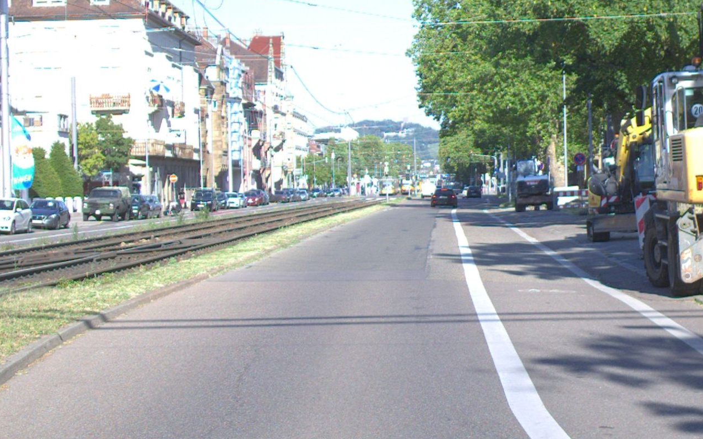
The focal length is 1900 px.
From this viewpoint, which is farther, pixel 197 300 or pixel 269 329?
pixel 197 300

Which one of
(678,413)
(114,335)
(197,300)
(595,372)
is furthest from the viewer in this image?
(197,300)

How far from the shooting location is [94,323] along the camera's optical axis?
21043mm

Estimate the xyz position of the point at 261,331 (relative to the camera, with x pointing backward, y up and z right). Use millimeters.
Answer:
(-21113, -1233, -1003)

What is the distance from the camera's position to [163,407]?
45.3ft

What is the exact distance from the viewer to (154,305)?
2523cm

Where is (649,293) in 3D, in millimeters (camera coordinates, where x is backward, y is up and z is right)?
(-28585, -1112, 4497)

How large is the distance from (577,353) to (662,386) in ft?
9.60

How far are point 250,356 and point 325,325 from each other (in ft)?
12.6

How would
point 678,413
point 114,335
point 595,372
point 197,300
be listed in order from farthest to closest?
point 197,300
point 114,335
point 595,372
point 678,413

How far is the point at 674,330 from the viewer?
69.7ft

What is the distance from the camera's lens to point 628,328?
21432mm

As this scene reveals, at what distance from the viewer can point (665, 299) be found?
26.5 metres

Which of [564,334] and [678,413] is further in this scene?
[564,334]

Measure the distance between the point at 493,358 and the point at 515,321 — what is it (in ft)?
15.2

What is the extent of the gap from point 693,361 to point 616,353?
2.95 feet

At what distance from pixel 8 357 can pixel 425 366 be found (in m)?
3.65

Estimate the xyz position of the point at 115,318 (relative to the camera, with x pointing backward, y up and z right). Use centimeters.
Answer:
(-2222, -115, -275)

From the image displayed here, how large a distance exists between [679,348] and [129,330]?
619cm

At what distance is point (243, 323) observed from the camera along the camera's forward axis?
2229 cm

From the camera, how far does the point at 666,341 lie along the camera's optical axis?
19670mm

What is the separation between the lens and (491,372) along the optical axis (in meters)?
16.3
